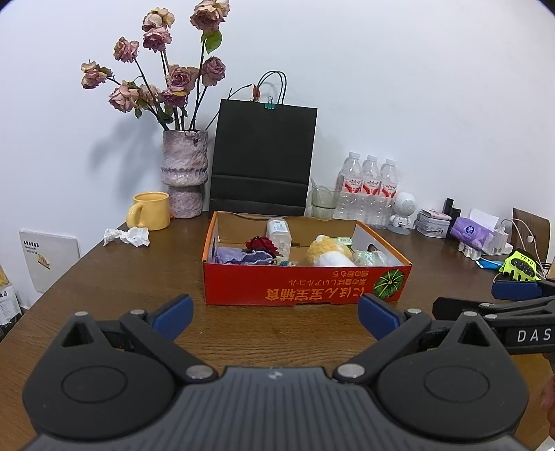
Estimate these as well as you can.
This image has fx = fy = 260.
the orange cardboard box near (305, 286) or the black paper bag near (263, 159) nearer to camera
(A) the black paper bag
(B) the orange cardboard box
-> B
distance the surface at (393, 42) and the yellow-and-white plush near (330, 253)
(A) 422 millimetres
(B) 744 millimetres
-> B
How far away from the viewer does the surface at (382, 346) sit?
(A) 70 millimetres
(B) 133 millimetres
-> A
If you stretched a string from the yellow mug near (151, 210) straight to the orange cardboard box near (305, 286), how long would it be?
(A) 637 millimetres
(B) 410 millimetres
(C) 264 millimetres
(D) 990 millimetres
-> B
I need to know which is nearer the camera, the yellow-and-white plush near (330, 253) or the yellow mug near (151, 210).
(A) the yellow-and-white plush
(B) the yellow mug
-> A
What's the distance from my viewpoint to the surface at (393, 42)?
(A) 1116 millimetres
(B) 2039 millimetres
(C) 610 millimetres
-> C
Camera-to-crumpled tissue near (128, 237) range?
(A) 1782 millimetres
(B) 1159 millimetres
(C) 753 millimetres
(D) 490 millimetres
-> D
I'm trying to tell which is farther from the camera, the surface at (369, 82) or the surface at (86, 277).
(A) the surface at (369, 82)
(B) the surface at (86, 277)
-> A
